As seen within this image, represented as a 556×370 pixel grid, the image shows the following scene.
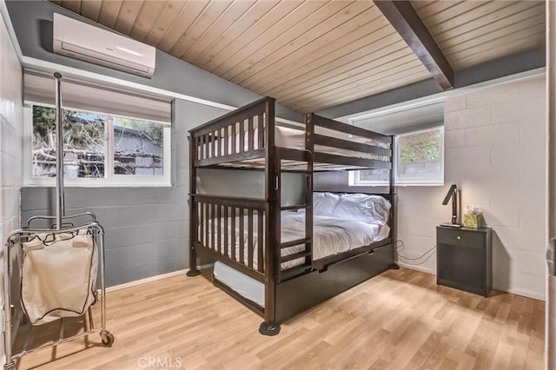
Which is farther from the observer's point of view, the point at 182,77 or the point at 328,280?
the point at 182,77

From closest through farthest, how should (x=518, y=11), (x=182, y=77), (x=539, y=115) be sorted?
(x=518, y=11), (x=539, y=115), (x=182, y=77)

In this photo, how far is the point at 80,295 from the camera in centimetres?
156

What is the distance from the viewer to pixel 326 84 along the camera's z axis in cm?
325

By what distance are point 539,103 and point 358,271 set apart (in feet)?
7.36

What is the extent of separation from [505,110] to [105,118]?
397 cm

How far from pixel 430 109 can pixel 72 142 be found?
391cm

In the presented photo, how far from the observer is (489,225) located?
2.49m

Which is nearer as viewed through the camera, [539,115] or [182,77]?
[539,115]

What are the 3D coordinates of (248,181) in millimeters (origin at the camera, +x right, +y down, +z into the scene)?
(-423, -55, 3486)

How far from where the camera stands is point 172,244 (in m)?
2.82

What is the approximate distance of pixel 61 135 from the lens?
1.65 metres

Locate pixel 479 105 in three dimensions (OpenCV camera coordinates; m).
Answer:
(2.08, -0.82, 2.55)

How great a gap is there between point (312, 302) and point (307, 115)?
1.56m

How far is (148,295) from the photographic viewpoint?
2309mm

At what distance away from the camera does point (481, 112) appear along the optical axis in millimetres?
2539

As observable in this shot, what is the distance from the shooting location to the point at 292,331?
1.75 metres

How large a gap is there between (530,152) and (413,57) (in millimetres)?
1386

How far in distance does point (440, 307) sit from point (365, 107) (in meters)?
2.60

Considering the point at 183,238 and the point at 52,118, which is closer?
the point at 52,118

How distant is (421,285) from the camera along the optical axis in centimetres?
255

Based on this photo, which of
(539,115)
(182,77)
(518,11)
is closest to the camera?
(518,11)

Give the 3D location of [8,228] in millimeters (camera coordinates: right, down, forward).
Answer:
(-1706, 277, 1562)
